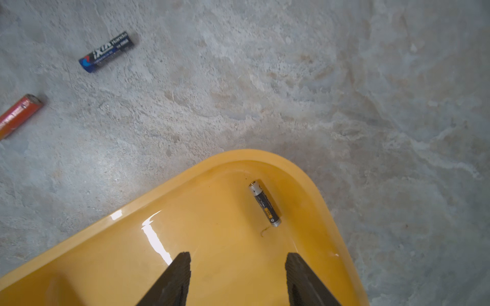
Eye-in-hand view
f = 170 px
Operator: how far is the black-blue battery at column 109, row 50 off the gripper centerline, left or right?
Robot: 10.6 centimetres left
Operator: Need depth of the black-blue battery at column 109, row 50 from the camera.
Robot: approximately 14.1 centimetres
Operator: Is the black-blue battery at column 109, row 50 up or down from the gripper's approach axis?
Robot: up
